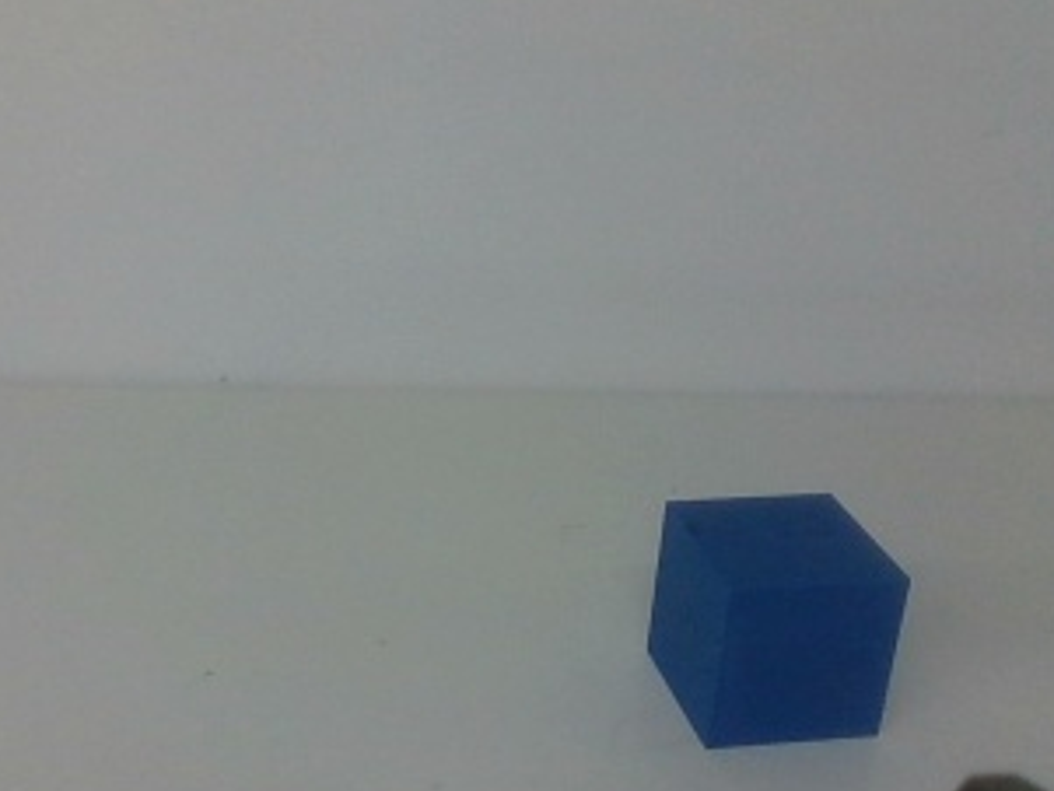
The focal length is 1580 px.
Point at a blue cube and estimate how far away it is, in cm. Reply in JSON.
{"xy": [782, 593], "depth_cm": 41.9}
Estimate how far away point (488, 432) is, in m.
0.64
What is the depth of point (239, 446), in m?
0.62
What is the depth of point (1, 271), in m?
0.64
